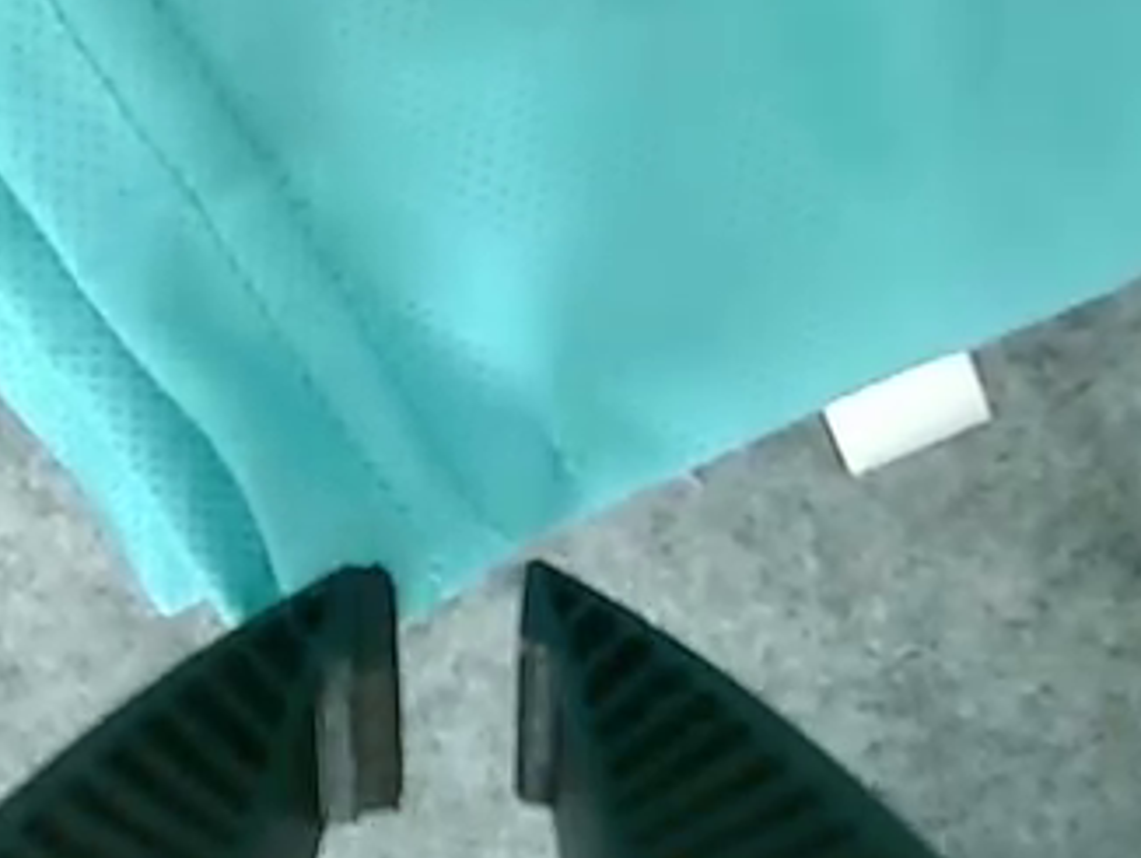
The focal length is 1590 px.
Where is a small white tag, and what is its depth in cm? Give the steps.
Location: (908, 414)
Edge pixels: (836, 444), (980, 382)
Span in the image = sqrt((980 - 836)^2 + (444 - 382)^2) = 157 px
Physical span: about 1.4 cm
Depth = focal length * physical span / span in the image = 1590 * 1.4 / 157 = 14.2 cm
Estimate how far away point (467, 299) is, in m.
0.14
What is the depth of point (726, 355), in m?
0.14
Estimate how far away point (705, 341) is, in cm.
14.2
